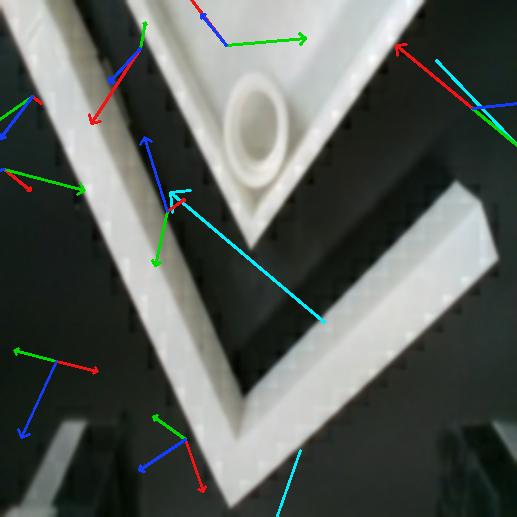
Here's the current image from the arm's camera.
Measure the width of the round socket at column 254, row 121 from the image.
0.032 metres
